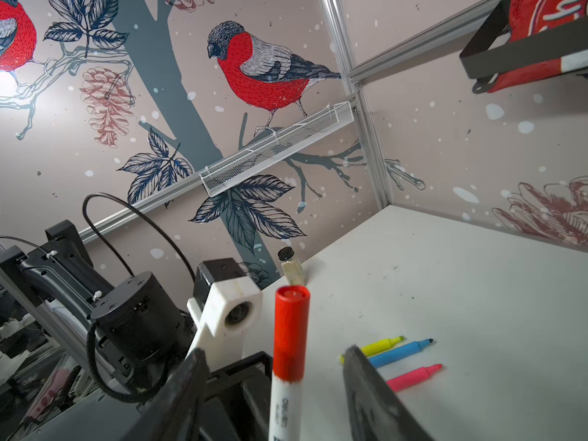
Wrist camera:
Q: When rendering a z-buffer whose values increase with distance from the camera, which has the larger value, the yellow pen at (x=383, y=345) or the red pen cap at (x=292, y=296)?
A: the yellow pen
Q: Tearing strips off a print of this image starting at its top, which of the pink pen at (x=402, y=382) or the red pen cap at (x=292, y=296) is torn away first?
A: the red pen cap
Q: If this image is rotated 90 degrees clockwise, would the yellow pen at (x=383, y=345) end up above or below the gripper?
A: below
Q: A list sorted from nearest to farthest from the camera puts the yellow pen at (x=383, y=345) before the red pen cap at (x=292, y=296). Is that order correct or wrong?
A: wrong
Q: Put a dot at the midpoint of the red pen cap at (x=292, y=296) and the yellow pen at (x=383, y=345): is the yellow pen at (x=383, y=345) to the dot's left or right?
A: right
